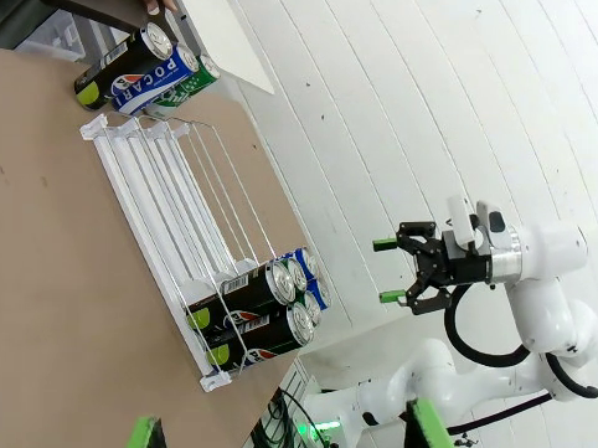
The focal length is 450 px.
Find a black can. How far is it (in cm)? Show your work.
Location: (282, 331)
Opposite edges: (207, 360), (310, 320)
Apparent size = sqrt((310 - 207)^2 + (360 - 320)^2) = 110 px
Actual size ≈ 14.2 cm
Depth = focal length * actual size / apparent size = 450 * 14.2 / 110 = 58.1 cm
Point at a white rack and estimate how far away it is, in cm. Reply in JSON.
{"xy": [189, 255], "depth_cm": 63.0}
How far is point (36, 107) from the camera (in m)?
0.437
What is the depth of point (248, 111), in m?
2.036
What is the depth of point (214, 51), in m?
1.147
